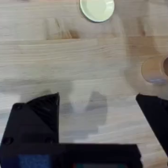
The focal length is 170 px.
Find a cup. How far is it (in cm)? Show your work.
Position in the image: (162, 69)
Opposite edges: (159, 56), (164, 82)
Size in pixels = √((164 − 159)² + (82 − 56)²) = 26 px
Physical size ≈ 5.5 cm
Distance = focal length × physical size / size in pixels = 170 × 5.5 / 26 = 36.0 cm
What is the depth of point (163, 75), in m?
0.346
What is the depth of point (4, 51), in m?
0.341
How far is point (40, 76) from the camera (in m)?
0.353
